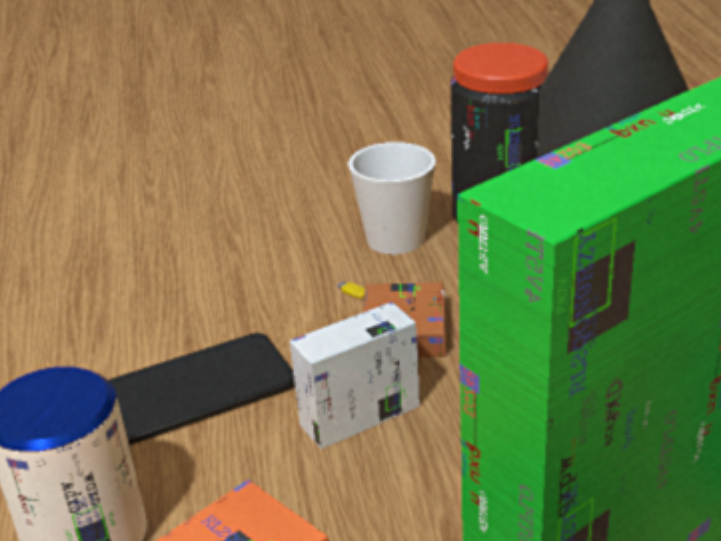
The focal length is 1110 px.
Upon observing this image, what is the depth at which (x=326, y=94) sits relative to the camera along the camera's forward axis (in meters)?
1.251

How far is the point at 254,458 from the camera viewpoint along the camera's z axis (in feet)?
2.440

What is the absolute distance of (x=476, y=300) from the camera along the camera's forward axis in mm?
451

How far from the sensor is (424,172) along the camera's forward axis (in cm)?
91.6

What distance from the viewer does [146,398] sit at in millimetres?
793

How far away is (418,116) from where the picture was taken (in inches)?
46.80

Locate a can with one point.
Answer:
(66, 472)

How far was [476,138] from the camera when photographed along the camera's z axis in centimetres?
91.8
